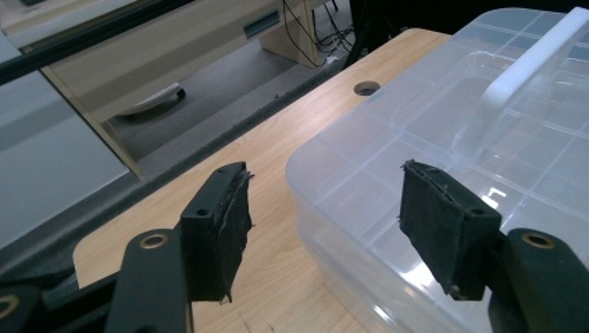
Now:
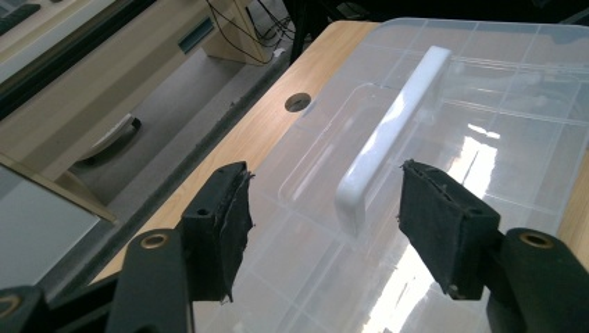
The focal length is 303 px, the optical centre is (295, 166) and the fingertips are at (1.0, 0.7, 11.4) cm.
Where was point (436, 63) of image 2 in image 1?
[578, 24]
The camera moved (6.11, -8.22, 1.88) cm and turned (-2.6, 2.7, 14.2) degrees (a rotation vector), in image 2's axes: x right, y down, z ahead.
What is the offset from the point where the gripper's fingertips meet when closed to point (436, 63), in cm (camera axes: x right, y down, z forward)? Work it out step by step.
Same point in image 1: (578, 24)
Lens distortion: small
Without the rotation = (578, 24) rotated by (2.6, -2.7, -14.2) degrees = (516, -50)
Parallax in y = -50 - 63 = -113 px
Pixels from centre = -50 - 166 = -216 px
Depth = (focal length × move down - pixels from centre × move ahead) / parallax = (303 × (-8.22) - (-216) × 1.88) / (-113) = (-2490.66 - (-406.08)) / (-113) = -2084.58 / (-113) = 18.4 cm
Right of the camera = (x - centre x) × depth / focal length = (436 - 295) × 18.4 / 303 = 8.6 cm
Down from the camera = (y - centre y) × depth / focal length = (63 - 166) × 18.4 / 303 = -6.3 cm
From the fingertips = (right, down, depth) - fingertips = (8.6, -6.3, 18.4) - (1.0, 0.7, 11.4) = (7.6, -7.0, 7.0) cm
Between the fingers? no
